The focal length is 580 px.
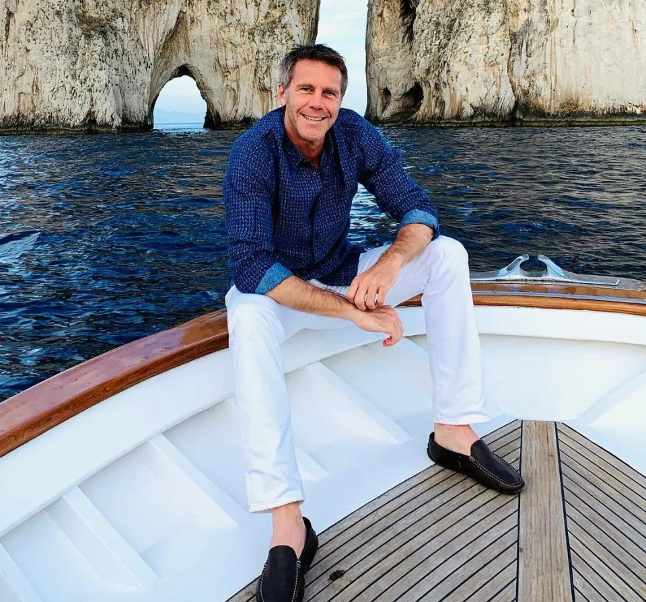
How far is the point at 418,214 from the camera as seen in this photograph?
4.57 feet

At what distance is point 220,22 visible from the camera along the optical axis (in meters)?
25.4

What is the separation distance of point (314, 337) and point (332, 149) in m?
0.48

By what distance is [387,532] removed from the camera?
1.11 meters

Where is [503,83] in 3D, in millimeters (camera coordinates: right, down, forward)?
(7054, -8485, 22828)

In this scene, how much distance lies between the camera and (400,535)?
3.61ft

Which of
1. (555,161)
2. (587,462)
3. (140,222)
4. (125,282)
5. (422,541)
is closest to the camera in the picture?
(422,541)

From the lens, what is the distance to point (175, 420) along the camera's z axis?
1.23m

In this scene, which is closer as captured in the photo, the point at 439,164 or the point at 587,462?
the point at 587,462

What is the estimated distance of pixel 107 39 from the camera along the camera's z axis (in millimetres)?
23062

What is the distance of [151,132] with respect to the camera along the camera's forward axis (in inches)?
912

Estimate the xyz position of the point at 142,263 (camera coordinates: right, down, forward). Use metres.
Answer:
(-1.53, -0.32, 4.97)

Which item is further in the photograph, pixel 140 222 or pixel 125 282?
pixel 140 222

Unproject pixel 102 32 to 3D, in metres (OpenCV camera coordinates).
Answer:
(-8.67, -10.57, 23.02)

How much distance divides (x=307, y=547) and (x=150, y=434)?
15.4 inches

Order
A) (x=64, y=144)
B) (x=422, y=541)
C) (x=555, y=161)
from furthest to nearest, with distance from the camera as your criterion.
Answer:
(x=64, y=144) → (x=555, y=161) → (x=422, y=541)

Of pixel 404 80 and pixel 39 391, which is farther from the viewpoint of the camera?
pixel 404 80

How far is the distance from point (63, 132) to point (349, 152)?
23.4m

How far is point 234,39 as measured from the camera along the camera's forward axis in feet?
84.6

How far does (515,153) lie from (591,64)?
11.7m

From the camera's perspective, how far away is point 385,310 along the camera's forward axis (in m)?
1.26

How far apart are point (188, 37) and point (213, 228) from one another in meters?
22.7

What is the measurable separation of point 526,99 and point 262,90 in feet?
38.0
